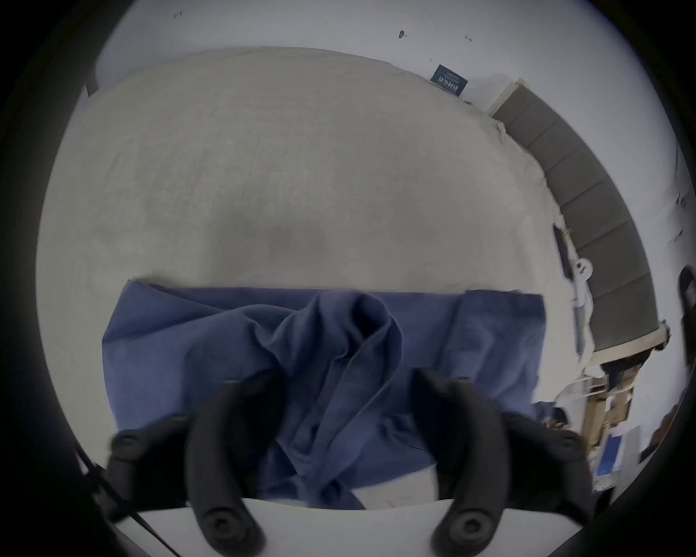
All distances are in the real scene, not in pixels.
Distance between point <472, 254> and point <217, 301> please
26.4 centimetres
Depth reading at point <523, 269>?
25.9 centimetres
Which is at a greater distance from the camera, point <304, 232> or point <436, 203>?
point <436, 203>
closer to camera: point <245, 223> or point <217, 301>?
point <217, 301>
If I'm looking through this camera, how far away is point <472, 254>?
22.0 centimetres
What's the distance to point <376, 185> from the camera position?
20.0 centimetres
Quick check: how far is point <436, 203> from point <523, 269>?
20.2 centimetres
